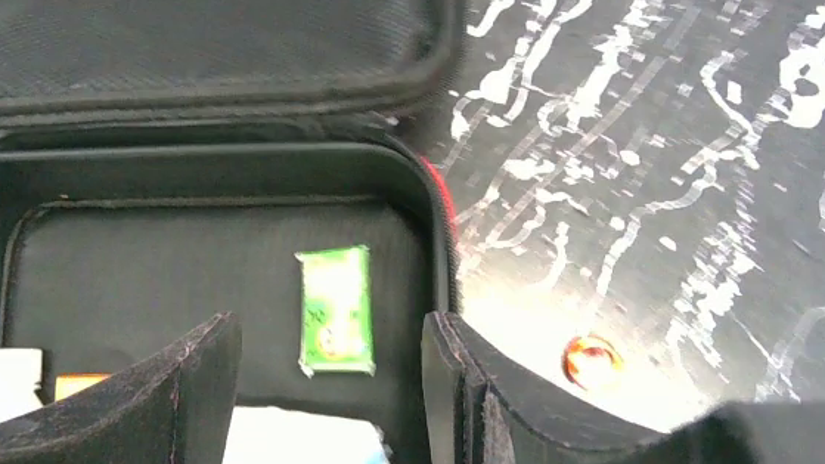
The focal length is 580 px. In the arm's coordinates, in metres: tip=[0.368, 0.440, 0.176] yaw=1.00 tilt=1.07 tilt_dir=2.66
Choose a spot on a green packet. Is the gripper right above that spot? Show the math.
Green packet: pixel (337, 343)
Spot straight below the gripper: (384, 342)
Gap right in the picture ≈ -0.021 m
Gap up in the picture ≈ -0.001 m
Picture right, in the arm's axes = (cos(yaw), sin(yaw)) = (cos(1.00), sin(1.00)) = (0.540, 0.841)
Picture up, in the arm's axes = (-sin(yaw), cos(yaw)) = (-0.841, 0.540)
Move = gap right × picture right + gap up × picture up = -0.021 × (0.540, 0.841) + (-0.001) × (-0.841, 0.540) = (-0.010, -0.018) m
New position = tip + move = (0.368, 0.440) + (-0.010, -0.018) = (0.358, 0.422) m
Length of the move = √((-0.010)² + (-0.018)²) = 0.021 m
Lined up (within 0.02 m)? 0.021 ≥ 0.02, so no
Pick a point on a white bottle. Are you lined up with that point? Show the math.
White bottle: pixel (9, 373)
Spot straight below the gripper: (384, 342)
Gap right in the picture ≈ -0.182 m
Gap up in the picture ≈ -0.016 m
Picture right, in the arm's axes = (cos(yaw), sin(yaw)) = (cos(1.00), sin(1.00)) = (0.540, 0.841)
Picture up, in the arm's axes = (-sin(yaw), cos(yaw)) = (-0.841, 0.540)
Move = gap right × picture right + gap up × picture up = -0.182 × (0.540, 0.841) + (-0.016) × (-0.841, 0.540) = (-0.085, -0.162) m
New position = tip + move = (0.368, 0.440) + (-0.085, -0.162) = (0.283, 0.278) m
Length of the move = √((-0.085)² + (-0.162)²) = 0.183 m
Lined up (within 0.02 m)? 0.183 ≥ 0.02, so no
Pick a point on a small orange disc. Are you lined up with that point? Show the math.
Small orange disc: pixel (592, 362)
Spot straight below the gripper: (384, 342)
Gap right in the picture ≈ 0.103 m
Gap up in the picture ≈ -0.010 m
Picture right, in the arm's axes = (cos(yaw), sin(yaw)) = (cos(1.00), sin(1.00)) = (0.540, 0.841)
Picture up, in the arm's axes = (-sin(yaw), cos(yaw)) = (-0.841, 0.540)
Move = gap right × picture right + gap up × picture up = 0.103 × (0.540, 0.841) + (-0.010) × (-0.841, 0.540) = (0.064, 0.081) m
New position = tip + move = (0.368, 0.440) + (0.064, 0.081) = (0.432, 0.521) m
Length of the move = √(0.064² + 0.081²) = 0.103 m
Lined up (within 0.02 m)? 0.103 ≥ 0.02, so no
